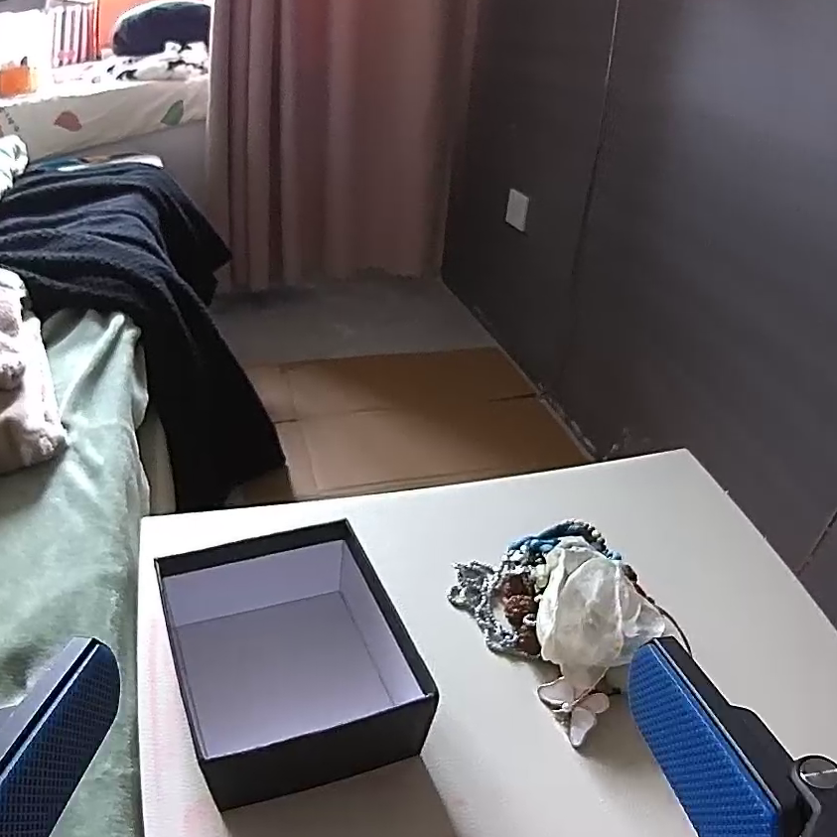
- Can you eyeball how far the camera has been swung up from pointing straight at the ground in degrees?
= 56
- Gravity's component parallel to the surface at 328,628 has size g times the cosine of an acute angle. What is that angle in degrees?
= 87
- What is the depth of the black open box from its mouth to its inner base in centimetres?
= 5.5
